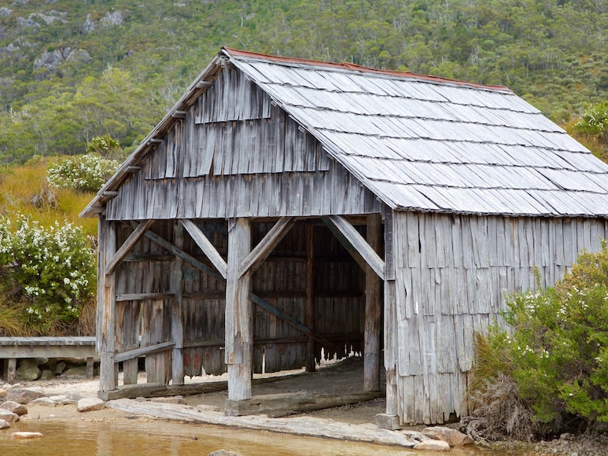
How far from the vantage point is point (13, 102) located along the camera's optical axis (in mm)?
57943

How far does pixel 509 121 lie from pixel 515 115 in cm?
50

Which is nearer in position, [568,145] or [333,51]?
[568,145]

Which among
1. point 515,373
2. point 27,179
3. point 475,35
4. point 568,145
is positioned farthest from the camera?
point 475,35

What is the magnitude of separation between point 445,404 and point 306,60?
18.4 ft

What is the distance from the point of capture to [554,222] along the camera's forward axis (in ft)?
41.7

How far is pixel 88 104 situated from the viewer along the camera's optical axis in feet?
166

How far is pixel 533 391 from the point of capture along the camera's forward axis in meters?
10.6

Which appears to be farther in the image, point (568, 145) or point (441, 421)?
point (568, 145)

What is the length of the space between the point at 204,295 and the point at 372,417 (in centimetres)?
410

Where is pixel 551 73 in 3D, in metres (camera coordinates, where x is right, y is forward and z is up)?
(12.03, 45.04, 7.51)

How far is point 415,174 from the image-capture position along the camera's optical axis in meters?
11.9

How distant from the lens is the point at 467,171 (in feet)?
41.5

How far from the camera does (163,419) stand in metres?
13.5

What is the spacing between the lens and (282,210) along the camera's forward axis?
12.3 metres

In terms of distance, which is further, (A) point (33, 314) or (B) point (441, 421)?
(A) point (33, 314)

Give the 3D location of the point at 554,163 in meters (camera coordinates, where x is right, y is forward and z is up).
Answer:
(3.91, 14.47, 1.01)

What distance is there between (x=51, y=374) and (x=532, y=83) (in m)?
32.2

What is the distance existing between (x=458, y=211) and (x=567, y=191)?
289cm

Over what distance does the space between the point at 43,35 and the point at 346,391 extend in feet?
185

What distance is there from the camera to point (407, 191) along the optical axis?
441 inches

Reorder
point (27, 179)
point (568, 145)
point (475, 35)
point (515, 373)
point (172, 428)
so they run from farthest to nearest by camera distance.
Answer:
point (475, 35)
point (27, 179)
point (568, 145)
point (172, 428)
point (515, 373)

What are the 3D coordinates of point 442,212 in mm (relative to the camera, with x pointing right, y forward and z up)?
(1674, 11268, 186)
